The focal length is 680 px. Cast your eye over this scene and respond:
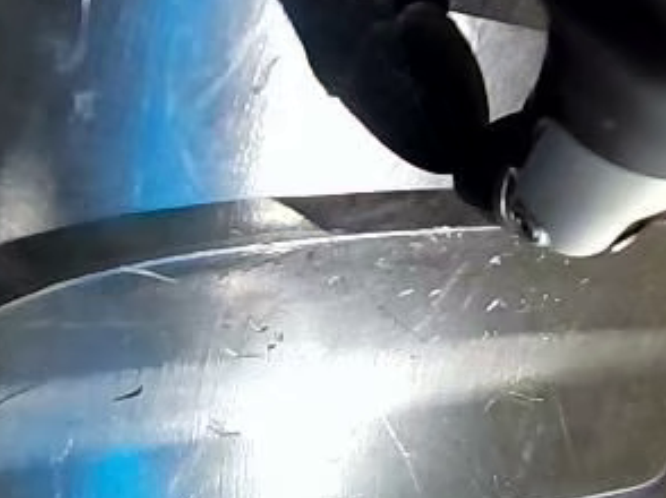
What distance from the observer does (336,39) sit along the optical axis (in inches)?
3.53

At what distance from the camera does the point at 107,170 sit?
0.271ft

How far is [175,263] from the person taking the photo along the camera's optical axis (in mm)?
91

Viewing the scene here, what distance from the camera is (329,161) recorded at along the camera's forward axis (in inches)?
3.76

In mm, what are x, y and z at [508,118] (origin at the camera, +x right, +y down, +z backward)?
(25, -19, -95)

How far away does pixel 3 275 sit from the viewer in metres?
0.083

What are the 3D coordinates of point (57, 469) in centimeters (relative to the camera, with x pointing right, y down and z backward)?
(-3.7, 2.9, -9.5)

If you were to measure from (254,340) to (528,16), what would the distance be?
64 mm

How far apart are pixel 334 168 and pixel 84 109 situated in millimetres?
34

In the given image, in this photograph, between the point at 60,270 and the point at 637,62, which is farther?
the point at 60,270

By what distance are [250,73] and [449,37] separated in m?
0.031

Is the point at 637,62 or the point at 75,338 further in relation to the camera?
the point at 75,338

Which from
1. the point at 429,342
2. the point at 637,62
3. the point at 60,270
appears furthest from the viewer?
the point at 429,342

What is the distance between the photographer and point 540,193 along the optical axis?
8.6 cm

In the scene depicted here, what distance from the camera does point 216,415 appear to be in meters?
0.103

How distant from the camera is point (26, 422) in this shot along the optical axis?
91mm

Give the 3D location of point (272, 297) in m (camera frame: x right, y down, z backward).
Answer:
(-0.009, 0.007, -0.100)

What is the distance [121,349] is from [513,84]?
0.069 metres

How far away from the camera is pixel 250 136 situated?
0.290ft

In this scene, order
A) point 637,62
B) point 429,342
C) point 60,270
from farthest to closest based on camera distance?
point 429,342
point 60,270
point 637,62

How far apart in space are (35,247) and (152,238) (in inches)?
0.54
